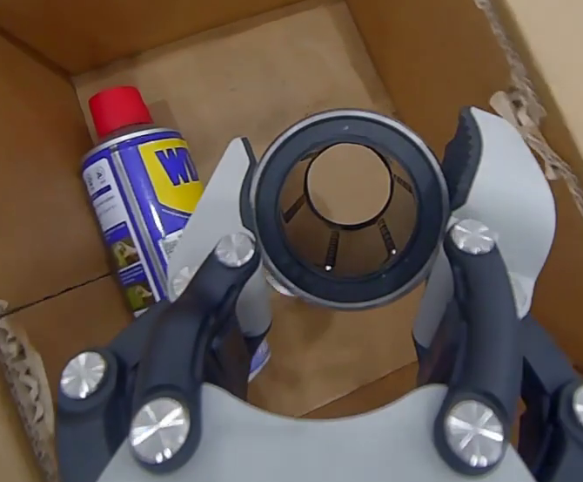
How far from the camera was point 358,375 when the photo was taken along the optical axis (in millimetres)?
319

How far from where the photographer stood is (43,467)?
0.165 meters

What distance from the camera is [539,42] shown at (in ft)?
0.497

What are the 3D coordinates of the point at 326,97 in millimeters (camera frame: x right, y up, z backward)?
(26, 109, -308)

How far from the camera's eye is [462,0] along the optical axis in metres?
0.169

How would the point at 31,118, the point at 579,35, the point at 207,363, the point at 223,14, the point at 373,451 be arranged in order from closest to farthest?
the point at 373,451 → the point at 207,363 → the point at 579,35 → the point at 31,118 → the point at 223,14

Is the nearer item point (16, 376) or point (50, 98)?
point (16, 376)

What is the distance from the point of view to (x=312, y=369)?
1.047ft

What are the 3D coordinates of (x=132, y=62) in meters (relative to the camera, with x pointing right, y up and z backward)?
(-0.121, 0.131, -0.302)

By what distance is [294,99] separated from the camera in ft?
1.011

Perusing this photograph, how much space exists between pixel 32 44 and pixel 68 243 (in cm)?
12.5

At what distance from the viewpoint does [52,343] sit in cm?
18.8

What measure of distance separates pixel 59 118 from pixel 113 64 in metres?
0.068

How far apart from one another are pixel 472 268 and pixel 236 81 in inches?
10.64

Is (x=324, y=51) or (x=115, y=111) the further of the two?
(x=324, y=51)

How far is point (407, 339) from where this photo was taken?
319 millimetres

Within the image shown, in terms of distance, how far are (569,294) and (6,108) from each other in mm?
297
